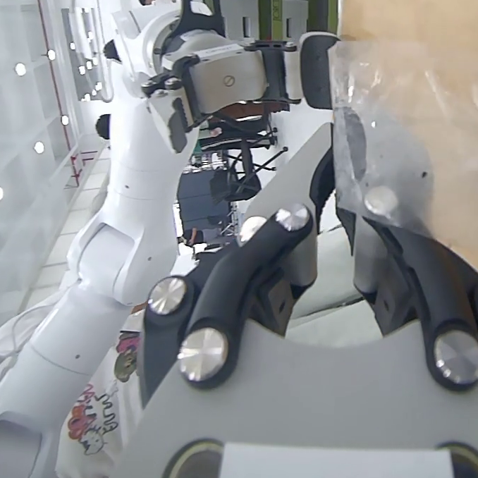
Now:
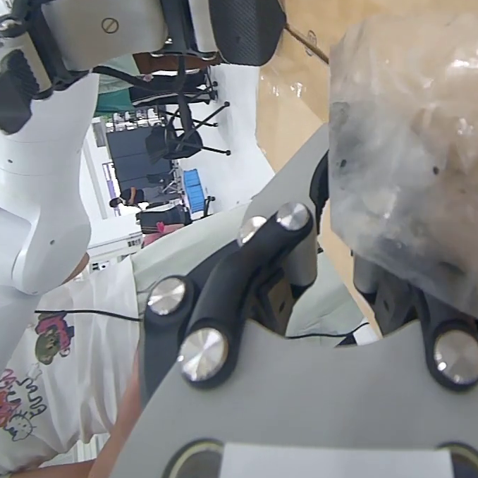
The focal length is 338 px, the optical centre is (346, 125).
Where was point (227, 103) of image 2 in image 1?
[285, 148]
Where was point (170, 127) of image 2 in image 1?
[232, 170]
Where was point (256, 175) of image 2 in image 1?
hidden
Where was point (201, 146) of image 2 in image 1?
[260, 189]
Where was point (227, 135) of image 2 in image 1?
hidden
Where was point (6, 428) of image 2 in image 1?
[81, 440]
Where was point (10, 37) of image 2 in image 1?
[173, 89]
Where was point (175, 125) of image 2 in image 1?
[237, 169]
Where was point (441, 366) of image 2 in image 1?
on the gripper
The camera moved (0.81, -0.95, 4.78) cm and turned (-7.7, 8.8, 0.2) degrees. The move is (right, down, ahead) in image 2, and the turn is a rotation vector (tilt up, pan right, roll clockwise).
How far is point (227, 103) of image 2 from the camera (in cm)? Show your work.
Match in image 1: (285, 148)
Lens distortion: small
With the camera's turn undone = (285, 148) rotated by (7.7, -8.8, -0.2) degrees = (229, 103)
Parallax in x = 229 − 227 = 2 px, too small to triangulate
Depth ≈ 313.9 cm
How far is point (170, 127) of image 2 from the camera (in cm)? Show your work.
Match in image 1: (232, 170)
Lens distortion: small
With the camera's turn undone = (232, 170) rotated by (7.7, -8.8, -0.2) degrees = (172, 126)
Parallax in x = 172 − 170 = 2 px, too small to triangulate
Depth ≈ 333.5 cm
